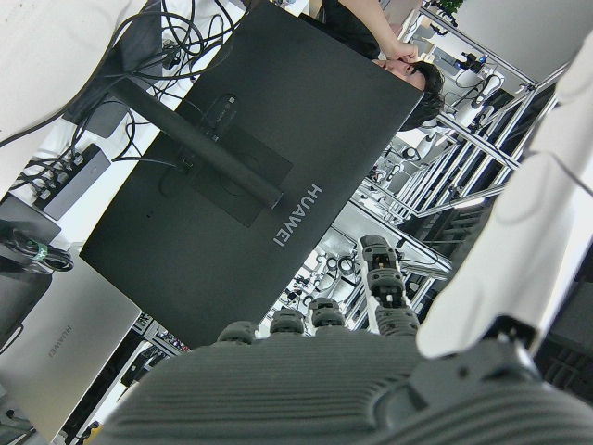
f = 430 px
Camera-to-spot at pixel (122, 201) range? 704 millimetres
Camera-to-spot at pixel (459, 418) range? 70 millimetres
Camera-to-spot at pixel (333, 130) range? 653 millimetres
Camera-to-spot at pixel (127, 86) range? 592 millimetres
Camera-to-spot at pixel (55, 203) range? 711 millimetres
